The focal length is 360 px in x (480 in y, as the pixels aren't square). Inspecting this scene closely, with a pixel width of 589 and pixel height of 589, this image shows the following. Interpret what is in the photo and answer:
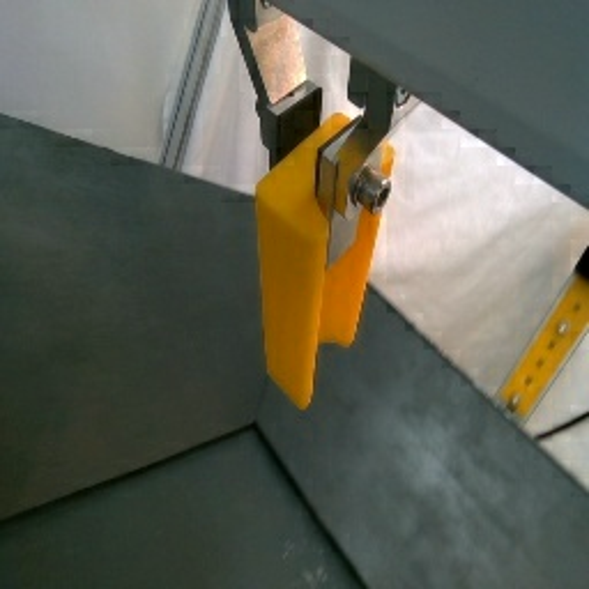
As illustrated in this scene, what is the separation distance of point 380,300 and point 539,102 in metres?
0.425

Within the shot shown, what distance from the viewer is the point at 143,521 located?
281 millimetres

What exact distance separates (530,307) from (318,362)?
27.0 cm

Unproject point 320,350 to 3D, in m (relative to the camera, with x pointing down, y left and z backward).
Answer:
(0.050, -0.041, -0.444)

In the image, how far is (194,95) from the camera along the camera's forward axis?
798 mm

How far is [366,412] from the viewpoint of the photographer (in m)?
0.402

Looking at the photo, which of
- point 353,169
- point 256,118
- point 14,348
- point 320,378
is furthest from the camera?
point 256,118

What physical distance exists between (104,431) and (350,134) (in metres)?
0.266

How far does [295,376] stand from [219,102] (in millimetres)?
721

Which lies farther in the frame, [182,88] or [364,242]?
[182,88]

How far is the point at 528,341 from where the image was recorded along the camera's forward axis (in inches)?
17.89

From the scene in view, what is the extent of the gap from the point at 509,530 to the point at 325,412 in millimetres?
193

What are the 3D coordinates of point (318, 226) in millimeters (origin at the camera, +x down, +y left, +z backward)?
(-17, -10, -118)

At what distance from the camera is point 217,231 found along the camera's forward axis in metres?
0.394

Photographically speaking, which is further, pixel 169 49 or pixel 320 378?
pixel 169 49

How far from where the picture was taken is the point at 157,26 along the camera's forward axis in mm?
752

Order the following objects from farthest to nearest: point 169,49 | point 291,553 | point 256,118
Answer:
point 169,49 > point 256,118 > point 291,553

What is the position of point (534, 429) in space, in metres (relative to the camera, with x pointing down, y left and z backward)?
(0.127, -0.317, -0.457)

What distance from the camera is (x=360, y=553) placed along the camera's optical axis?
0.340m

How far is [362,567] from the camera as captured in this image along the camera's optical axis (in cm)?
33.5

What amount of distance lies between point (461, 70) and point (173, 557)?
0.988 ft

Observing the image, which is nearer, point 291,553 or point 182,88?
point 291,553

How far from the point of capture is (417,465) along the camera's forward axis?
1.215ft
